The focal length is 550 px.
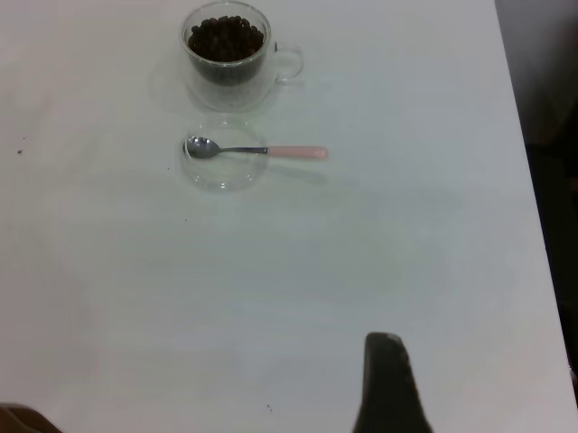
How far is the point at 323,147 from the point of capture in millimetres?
550

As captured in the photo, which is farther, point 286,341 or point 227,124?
point 227,124

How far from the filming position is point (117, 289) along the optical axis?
0.48 m

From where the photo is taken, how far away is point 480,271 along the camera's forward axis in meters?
0.50

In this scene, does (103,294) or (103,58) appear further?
(103,58)

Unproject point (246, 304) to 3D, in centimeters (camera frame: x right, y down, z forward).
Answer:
(-3.3, 7.2, 47.4)

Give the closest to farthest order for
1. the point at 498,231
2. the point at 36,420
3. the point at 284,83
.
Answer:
1. the point at 36,420
2. the point at 498,231
3. the point at 284,83

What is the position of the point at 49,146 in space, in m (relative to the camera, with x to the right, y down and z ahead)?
(-0.230, -0.074, 0.542)

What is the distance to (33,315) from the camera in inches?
18.23

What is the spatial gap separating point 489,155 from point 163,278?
0.34 meters

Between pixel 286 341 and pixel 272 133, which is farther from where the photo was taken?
pixel 272 133

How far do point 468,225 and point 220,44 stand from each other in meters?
0.29

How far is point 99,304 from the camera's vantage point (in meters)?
0.47

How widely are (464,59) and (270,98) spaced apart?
0.22 metres

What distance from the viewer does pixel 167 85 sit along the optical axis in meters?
0.58

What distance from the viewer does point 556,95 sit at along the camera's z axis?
104.0 cm

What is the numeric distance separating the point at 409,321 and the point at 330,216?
119 mm

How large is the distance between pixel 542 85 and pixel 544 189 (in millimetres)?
265

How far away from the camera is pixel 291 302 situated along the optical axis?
0.48 meters

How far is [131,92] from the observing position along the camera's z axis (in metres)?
0.58

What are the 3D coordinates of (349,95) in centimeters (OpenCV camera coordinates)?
(6.9, -13.5, 58.6)

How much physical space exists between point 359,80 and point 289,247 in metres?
0.21

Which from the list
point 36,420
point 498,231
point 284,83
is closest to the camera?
point 36,420
